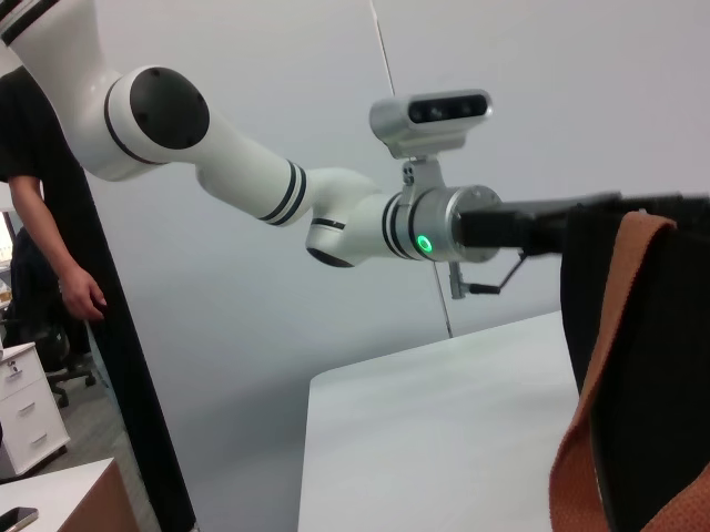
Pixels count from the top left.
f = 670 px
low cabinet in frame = yes
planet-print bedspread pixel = no planet-print bedspread in this image
